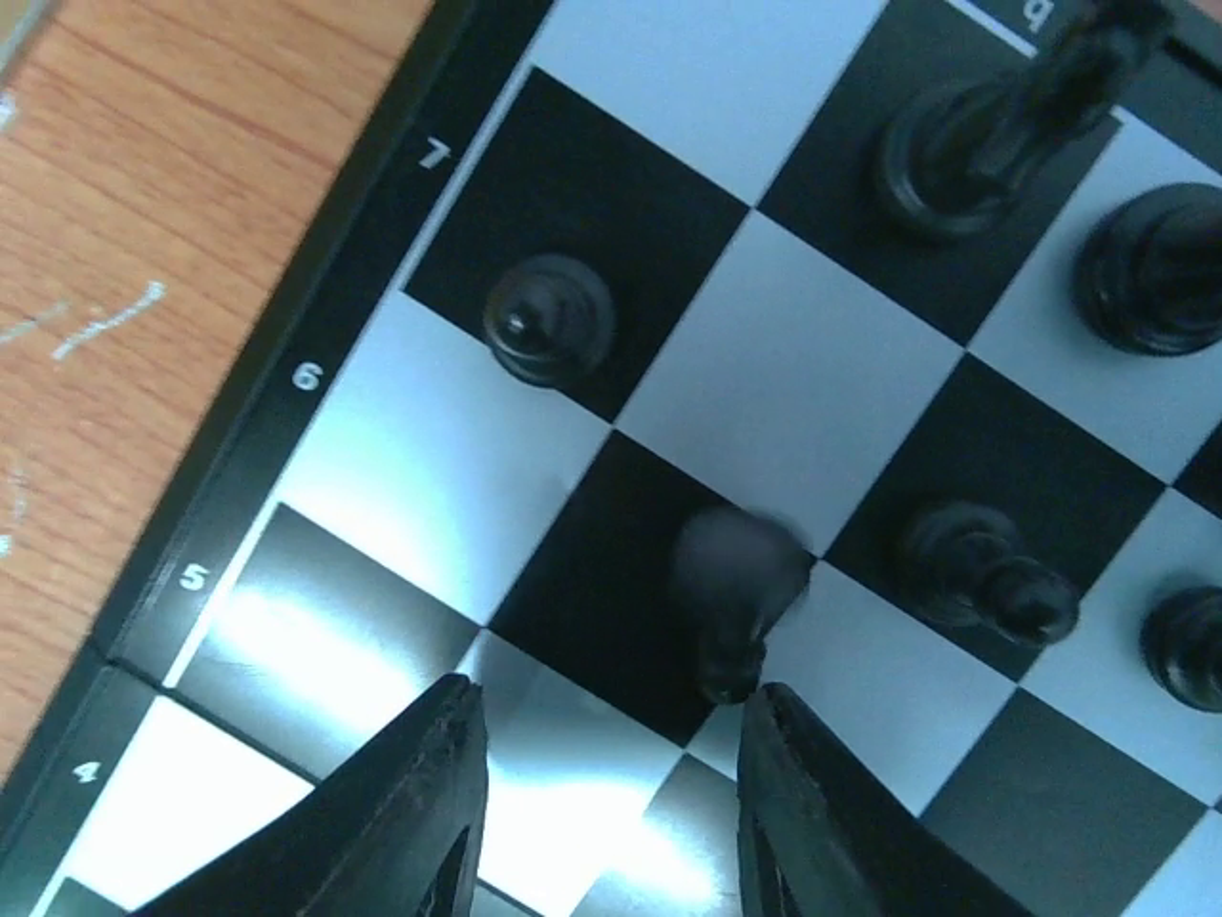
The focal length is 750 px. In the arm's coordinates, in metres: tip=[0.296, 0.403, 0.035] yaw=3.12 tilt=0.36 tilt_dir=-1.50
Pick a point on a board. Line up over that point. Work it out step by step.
Board: pixel (388, 516)
Going straight down, the gripper lands at: (622, 697)
Gap right in the picture: about -0.031 m
Gap up in the picture: about 0.024 m
Picture right, in the arm's axes = (cos(yaw), sin(yaw)) = (cos(3.12), sin(3.12)) = (-1.000, 0.022)
Picture up, in the arm's axes = (-sin(yaw), cos(yaw)) = (-0.022, -1.000)
Move = gap right * picture right + gap up * picture up = -0.031 * (-1.000, 0.022) + 0.024 * (-0.022, -1.000) = (0.030, -0.025) m
New position = tip + move = (0.296, 0.403) + (0.030, -0.025) = (0.326, 0.378) m
Length of the move = sqrt(0.030^2 + (-0.025)^2) = 0.039 m
Lined up before moving (within 0.02 m)? 0.039 >= 0.02, so no
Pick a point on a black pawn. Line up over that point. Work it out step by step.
Black pawn: pixel (965, 572)
Going straight down, the gripper lands at: (622, 697)
Gap right in the picture: about 0.040 m
Gap up in the picture: about 0.020 m
Picture right, in the arm's axes = (cos(yaw), sin(yaw)) = (cos(3.12), sin(3.12)) = (-1.000, 0.022)
Picture up, in the arm's axes = (-sin(yaw), cos(yaw)) = (-0.022, -1.000)
Move = gap right * picture right + gap up * picture up = 0.040 * (-1.000, 0.022) + 0.020 * (-0.022, -1.000) = (-0.040, -0.019) m
New position = tip + move = (0.296, 0.403) + (-0.040, -0.019) = (0.256, 0.384) m
Length of the move = sqrt((-0.040)^2 + (-0.019)^2) = 0.044 m
Lined up before moving (within 0.02 m)? 0.044 >= 0.02, so no
